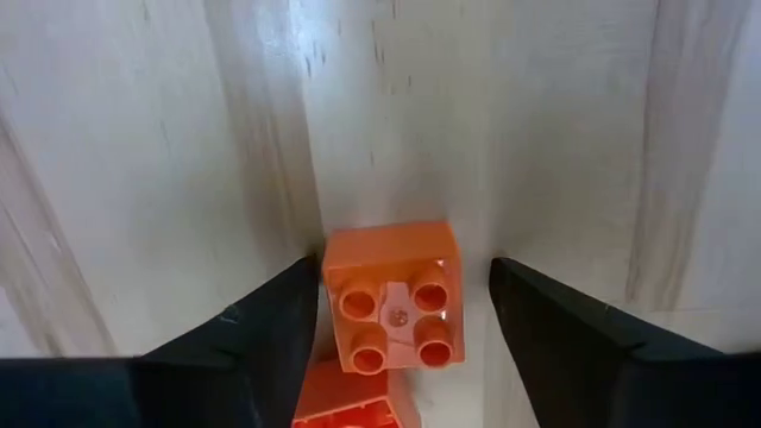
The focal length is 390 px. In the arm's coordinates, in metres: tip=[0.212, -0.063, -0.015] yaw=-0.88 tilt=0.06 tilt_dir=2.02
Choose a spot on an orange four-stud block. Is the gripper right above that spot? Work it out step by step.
Orange four-stud block: pixel (392, 312)
Going straight down, the gripper lands at: (415, 276)
Gap right in the image ≈ -0.006 m
Gap up in the image ≈ 0.000 m
Image right, in the arm's axes = (cos(yaw), sin(yaw)) = (cos(-0.88), sin(-0.88)) = (0.637, -0.771)
Image up, in the arm's axes = (-sin(yaw), cos(yaw)) = (0.771, 0.637)
Move = gap right · image right + gap up · image up = -0.006 · (0.637, -0.771) + 0.000 · (0.771, 0.637) = (-0.004, 0.005) m
Goal = tip + move = (0.212, -0.063) + (-0.004, 0.005) = (0.208, -0.058) m
Distance to move = √((-0.004)² + 0.005²) = 0.006 m
Lined up (within 0.02 m)? 0.006 < 0.02, so yes
